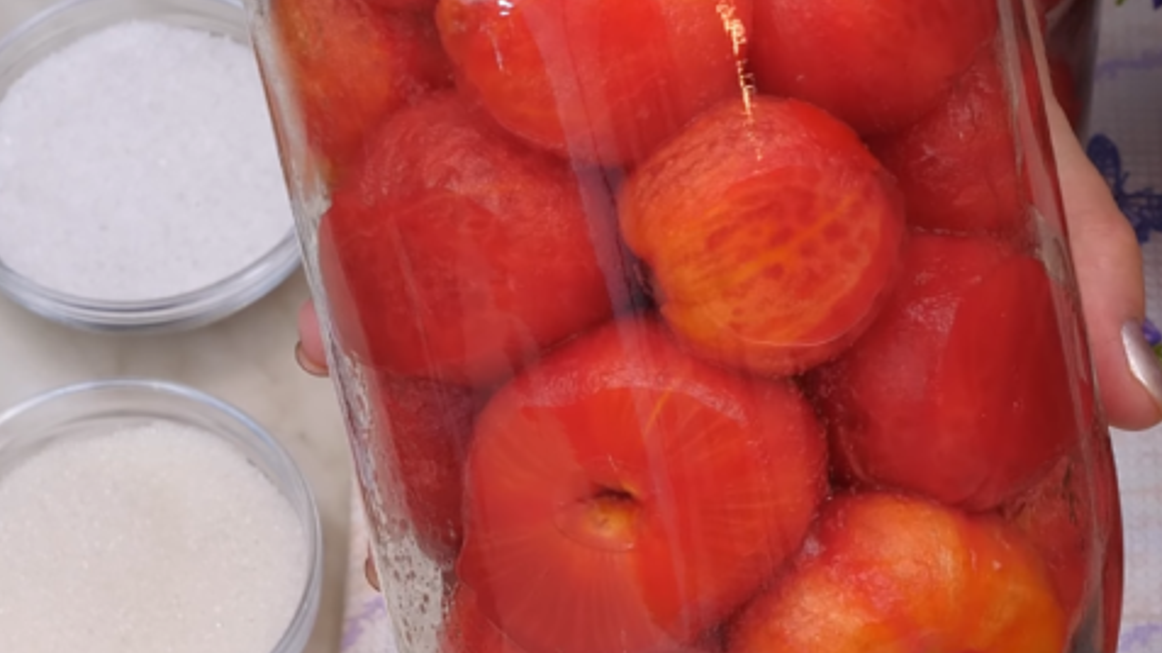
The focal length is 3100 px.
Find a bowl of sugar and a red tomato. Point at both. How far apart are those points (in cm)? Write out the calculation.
Bowl of sugar: pixel (113, 571), depth: about 75.6 cm
Red tomato: pixel (634, 493), depth: about 51.5 cm
Difference in the image plane: about 14.1 cm
Depth difference = 75.6 - 51.5 = 24.1 cm
Distance = sqrt(difference in the image plane^2 + depth difference^2) = sqrt(14.1^2 + 24.1^2) = 27.9 cm
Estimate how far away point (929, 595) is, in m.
0.521
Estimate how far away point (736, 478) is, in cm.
51.5
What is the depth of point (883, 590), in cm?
51.9
